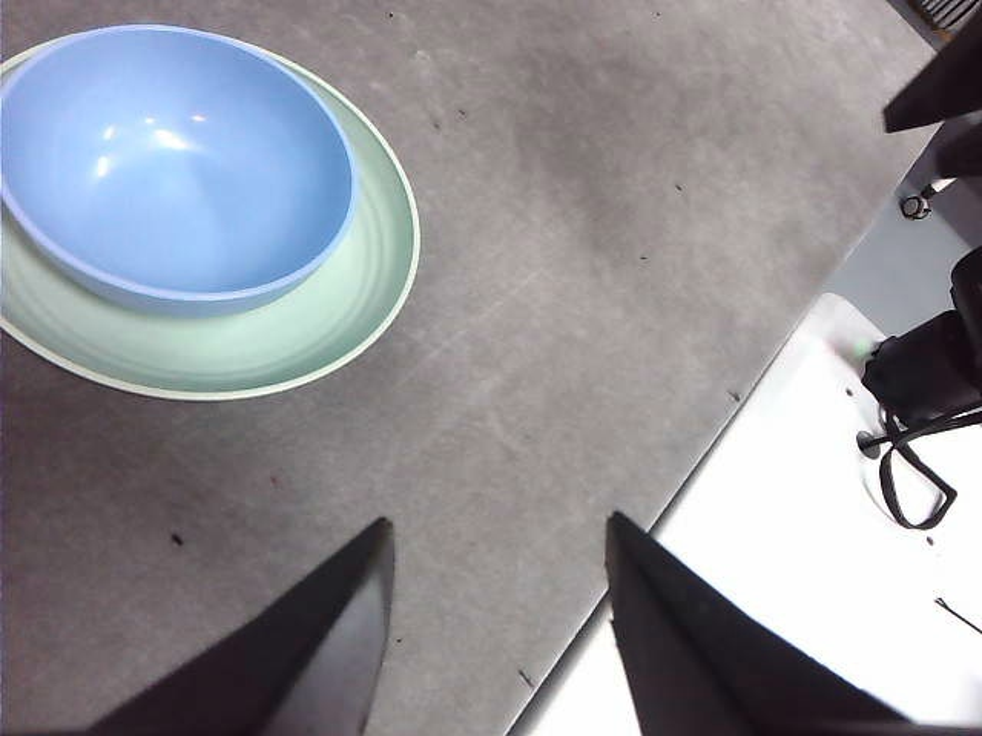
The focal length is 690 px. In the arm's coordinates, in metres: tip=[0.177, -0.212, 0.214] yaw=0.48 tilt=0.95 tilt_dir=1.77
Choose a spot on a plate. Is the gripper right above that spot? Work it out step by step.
Plate: at (332, 316)
Spot straight below the gripper: (334, 678)
Gap right in the image ≈ -0.023 m
Gap up in the image ≈ 0.155 m
Image right, in the arm's axes = (cos(yaw), sin(yaw)) = (cos(0.48), sin(0.48)) = (0.887, 0.462)
Image up, in the arm's axes = (-sin(yaw), cos(yaw)) = (-0.462, 0.887)
Move = gap right × image right + gap up × image up = -0.023 × (0.887, 0.462) + 0.155 × (-0.462, 0.887) = (-0.092, 0.127) m
New position = tip + move = (0.177, -0.212) + (-0.092, 0.127) = (0.085, -0.085) m
Distance to move = √((-0.092)² + 0.127²) = 0.157 m
Lined up (within 0.02 m)? 0.157 ≥ 0.02, so no
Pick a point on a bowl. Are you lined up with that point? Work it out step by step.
Bowl: at (169, 154)
Spot straight below the gripper: (334, 678)
Gap right in the image ≈ -0.109 m
Gap up in the image ≈ 0.224 m
Image right, in the arm's axes = (cos(yaw), sin(yaw)) = (cos(0.48), sin(0.48)) = (0.887, 0.462)
Image up, in the arm's axes = (-sin(yaw), cos(yaw)) = (-0.462, 0.887)
Move = gap right × image right + gap up × image up = -0.109 × (0.887, 0.462) + 0.224 × (-0.462, 0.887) = (-0.200, 0.148) m
New position = tip + move = (0.177, -0.212) + (-0.200, 0.148) = (-0.023, -0.064) m
Distance to move = √((-0.200)² + 0.148²) = 0.249 m
Lined up (within 0.02 m)? 0.249 ≥ 0.02, so no
